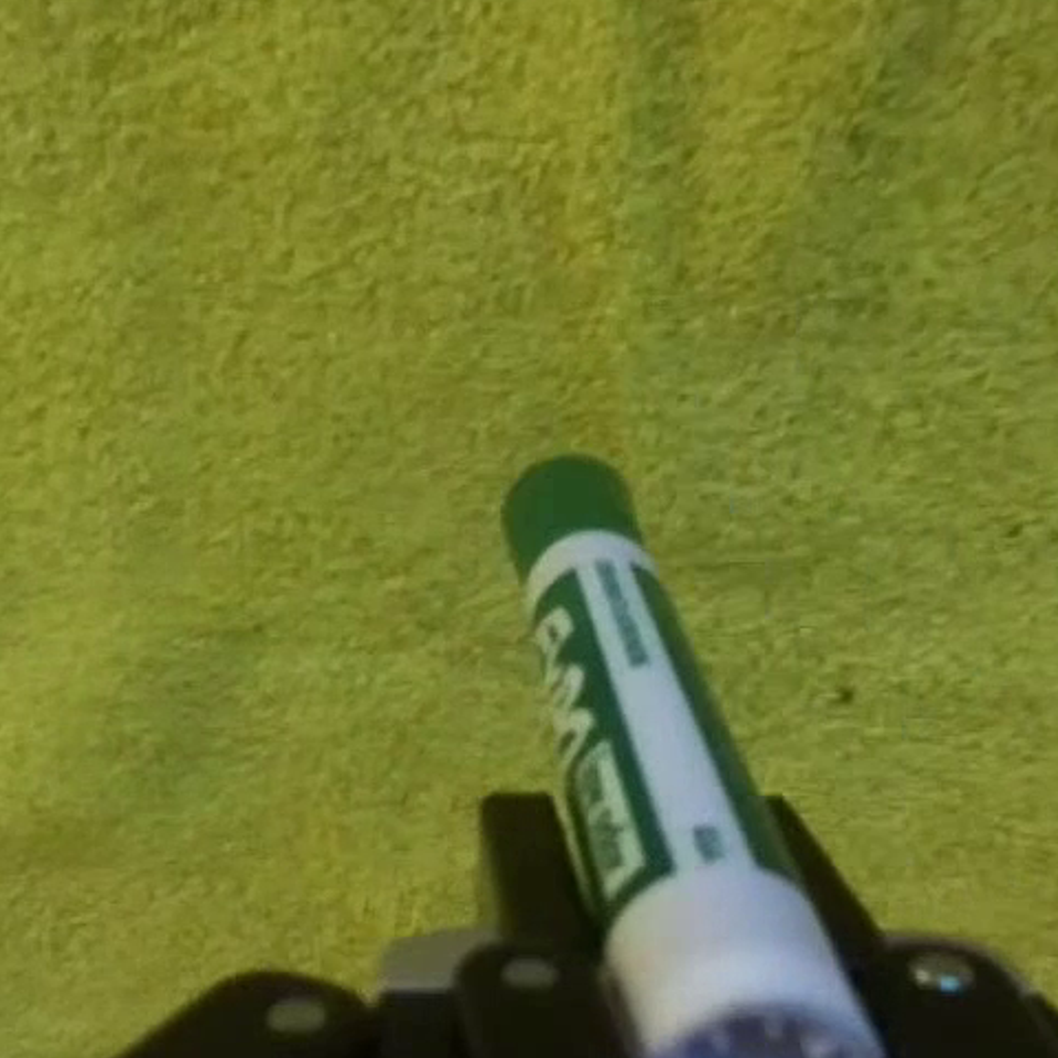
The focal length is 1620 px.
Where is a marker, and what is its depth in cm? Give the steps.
Location: (642, 730)
Opposite edges: (583, 863), (751, 785)
Apparent span = √((751 − 583)² + (863 − 785)²) = 185 px
Physical span ≈ 1.7 cm
Distance from the camera = focal length × physical span / apparent span = 1620 × 1.7 / 185 = 14.9 cm
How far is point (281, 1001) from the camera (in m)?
0.120
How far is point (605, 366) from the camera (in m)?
0.259
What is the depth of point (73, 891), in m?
0.330
